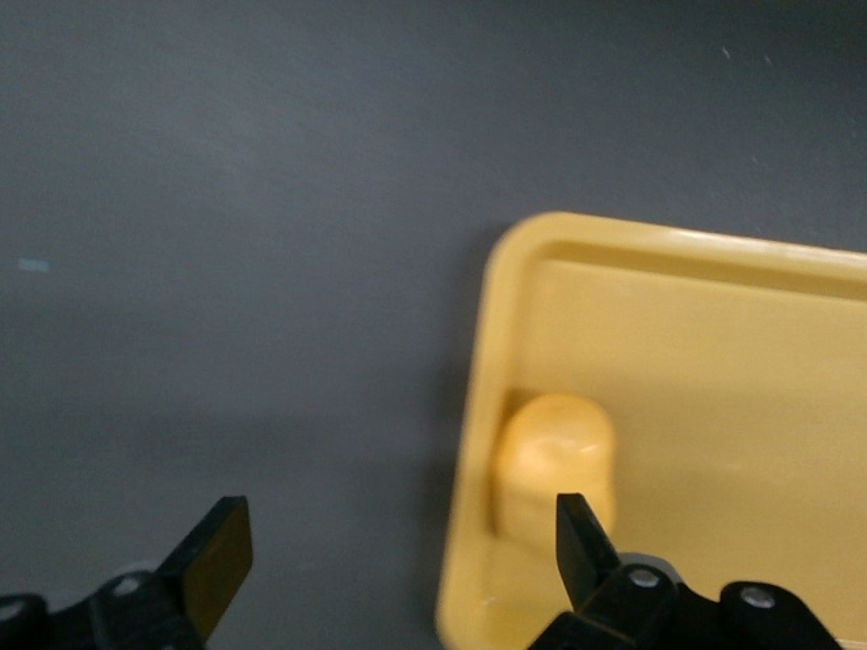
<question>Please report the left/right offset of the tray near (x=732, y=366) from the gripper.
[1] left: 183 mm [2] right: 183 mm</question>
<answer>2</answer>
